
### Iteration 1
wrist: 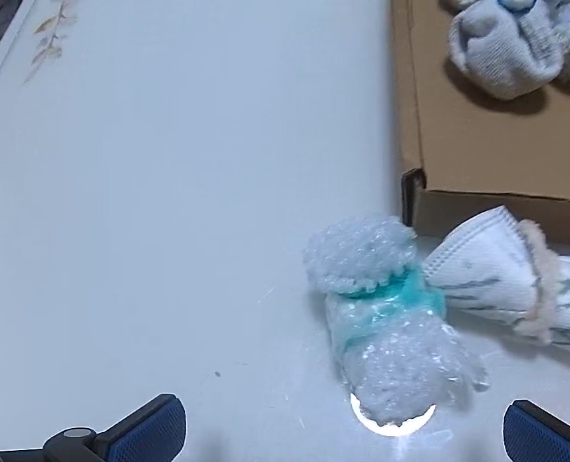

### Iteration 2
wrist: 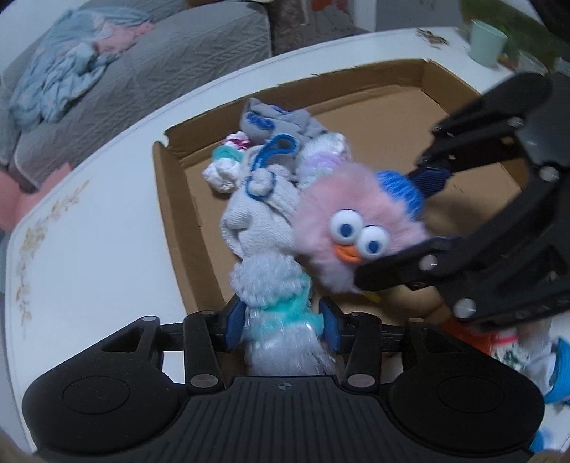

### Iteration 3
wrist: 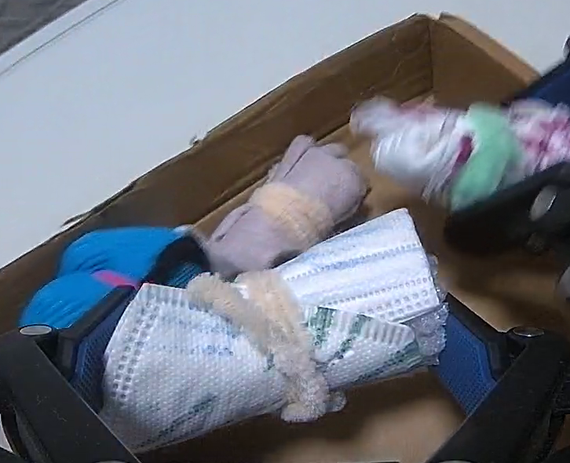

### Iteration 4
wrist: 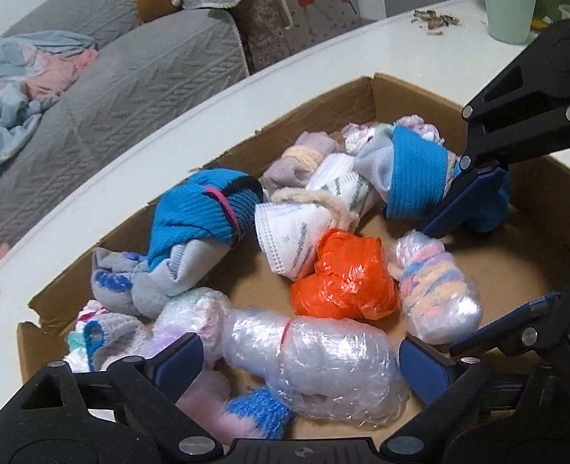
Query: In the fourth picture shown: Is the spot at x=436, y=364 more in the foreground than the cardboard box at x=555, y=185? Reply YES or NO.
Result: YES
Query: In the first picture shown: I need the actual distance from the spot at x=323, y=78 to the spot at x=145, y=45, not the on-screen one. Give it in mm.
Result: 129
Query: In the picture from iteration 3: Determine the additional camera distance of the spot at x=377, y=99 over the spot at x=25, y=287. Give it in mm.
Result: 36
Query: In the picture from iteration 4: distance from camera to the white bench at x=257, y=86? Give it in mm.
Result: 373
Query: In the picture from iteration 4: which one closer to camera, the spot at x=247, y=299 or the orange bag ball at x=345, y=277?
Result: orange bag ball at x=345, y=277
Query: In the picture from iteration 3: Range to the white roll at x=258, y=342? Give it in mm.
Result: 126
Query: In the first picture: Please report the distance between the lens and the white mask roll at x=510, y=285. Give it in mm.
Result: 169
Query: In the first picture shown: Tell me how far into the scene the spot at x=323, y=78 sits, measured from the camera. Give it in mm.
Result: 270
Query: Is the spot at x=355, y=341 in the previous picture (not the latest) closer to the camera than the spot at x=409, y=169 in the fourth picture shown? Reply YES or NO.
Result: YES
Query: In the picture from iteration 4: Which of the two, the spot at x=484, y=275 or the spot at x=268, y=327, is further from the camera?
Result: spot at x=484, y=275
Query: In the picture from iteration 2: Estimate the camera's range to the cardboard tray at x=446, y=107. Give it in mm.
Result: 232
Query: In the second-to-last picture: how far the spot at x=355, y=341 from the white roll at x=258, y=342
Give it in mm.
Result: 21
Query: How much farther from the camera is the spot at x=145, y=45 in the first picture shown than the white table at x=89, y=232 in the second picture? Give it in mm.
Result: 85
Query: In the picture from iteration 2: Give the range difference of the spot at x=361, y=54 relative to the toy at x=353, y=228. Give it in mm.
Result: 198
